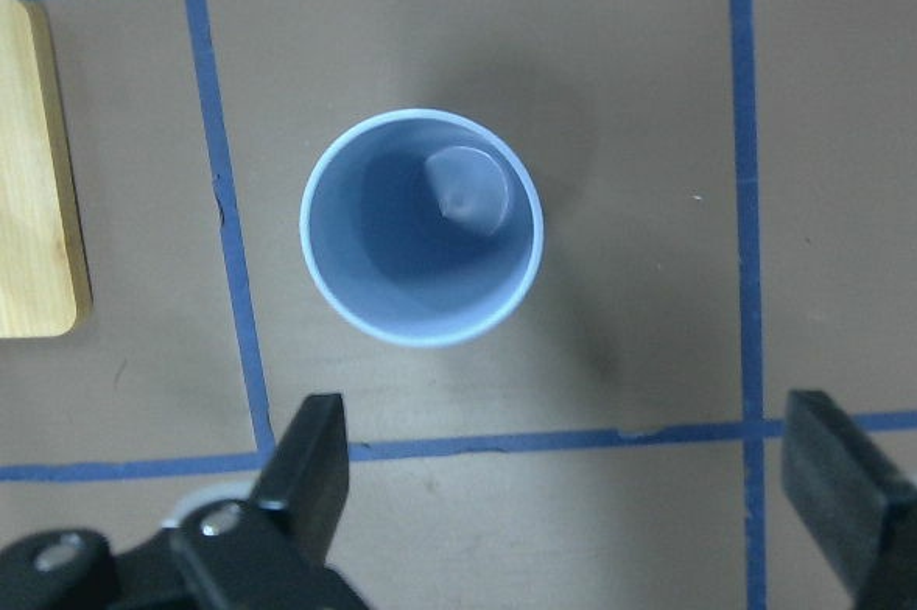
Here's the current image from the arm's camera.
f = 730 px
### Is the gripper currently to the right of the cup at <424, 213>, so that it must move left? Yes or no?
Yes

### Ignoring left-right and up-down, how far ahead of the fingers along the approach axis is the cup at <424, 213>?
Approx. 18.2 centimetres

